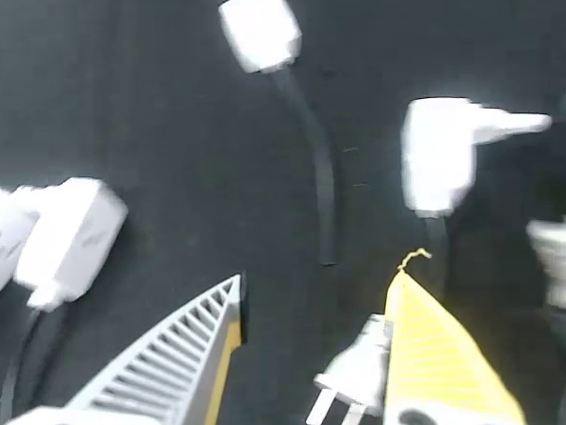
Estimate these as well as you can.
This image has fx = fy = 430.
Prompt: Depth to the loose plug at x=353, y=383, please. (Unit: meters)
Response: 0.174 meters

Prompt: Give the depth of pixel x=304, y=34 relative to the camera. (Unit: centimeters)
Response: 27.9 centimeters

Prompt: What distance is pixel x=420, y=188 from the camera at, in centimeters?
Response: 20.8 centimeters

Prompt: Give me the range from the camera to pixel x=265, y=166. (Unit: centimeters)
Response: 23.6 centimeters

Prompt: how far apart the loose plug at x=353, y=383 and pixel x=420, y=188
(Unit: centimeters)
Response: 9.4 centimeters

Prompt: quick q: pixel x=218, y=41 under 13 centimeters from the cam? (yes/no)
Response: No

